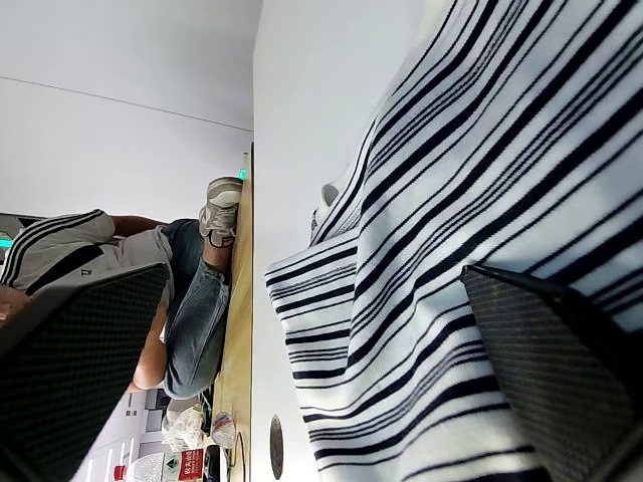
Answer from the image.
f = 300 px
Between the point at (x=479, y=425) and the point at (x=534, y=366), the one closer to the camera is the point at (x=534, y=366).
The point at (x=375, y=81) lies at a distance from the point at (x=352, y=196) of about 69 mm.
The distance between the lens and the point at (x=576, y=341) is 51 mm.
